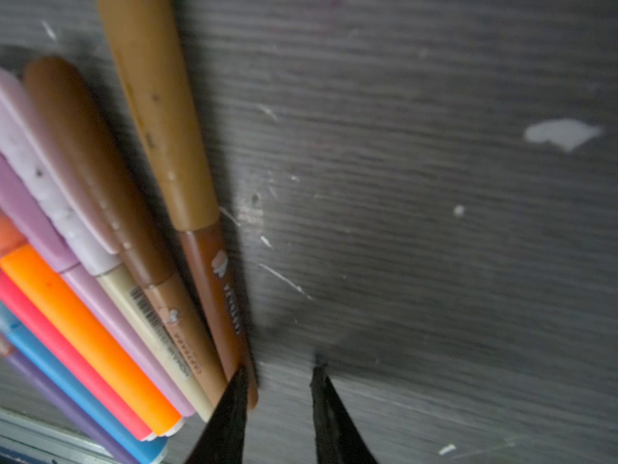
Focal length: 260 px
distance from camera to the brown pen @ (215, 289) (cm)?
7.7 cm

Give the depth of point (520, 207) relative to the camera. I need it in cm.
6.7 cm

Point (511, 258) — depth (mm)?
73 mm

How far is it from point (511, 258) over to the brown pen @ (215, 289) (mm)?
81 mm

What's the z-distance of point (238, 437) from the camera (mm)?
75 mm

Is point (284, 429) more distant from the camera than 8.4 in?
No

